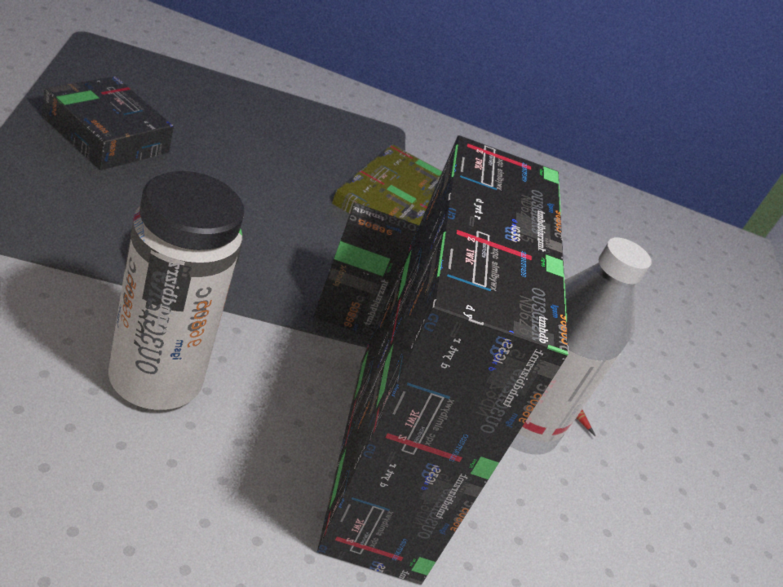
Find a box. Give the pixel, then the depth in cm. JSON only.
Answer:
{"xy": [107, 121], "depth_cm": 70.8}

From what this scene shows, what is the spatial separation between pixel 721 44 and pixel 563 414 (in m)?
0.619

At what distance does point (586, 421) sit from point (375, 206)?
0.869 feet

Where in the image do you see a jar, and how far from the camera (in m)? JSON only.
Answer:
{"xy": [174, 288], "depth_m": 0.474}

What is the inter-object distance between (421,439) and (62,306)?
290 millimetres

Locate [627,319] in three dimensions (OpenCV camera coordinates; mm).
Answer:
(152, 17, 554)

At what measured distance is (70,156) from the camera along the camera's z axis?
706mm

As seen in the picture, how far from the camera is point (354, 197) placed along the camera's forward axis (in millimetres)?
768

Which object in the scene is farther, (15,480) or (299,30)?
(299,30)

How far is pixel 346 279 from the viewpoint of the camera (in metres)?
0.627

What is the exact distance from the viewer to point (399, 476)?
0.454m

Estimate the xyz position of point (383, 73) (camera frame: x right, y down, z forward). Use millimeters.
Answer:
(-10, -281, 1097)

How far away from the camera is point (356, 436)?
0.506m

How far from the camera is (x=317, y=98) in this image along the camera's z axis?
921 millimetres

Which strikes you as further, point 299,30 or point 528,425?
point 299,30

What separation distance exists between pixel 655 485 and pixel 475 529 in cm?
16.5

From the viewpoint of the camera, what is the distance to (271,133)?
833mm

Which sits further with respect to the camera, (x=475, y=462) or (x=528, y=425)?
(x=528, y=425)

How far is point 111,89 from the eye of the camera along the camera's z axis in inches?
29.40
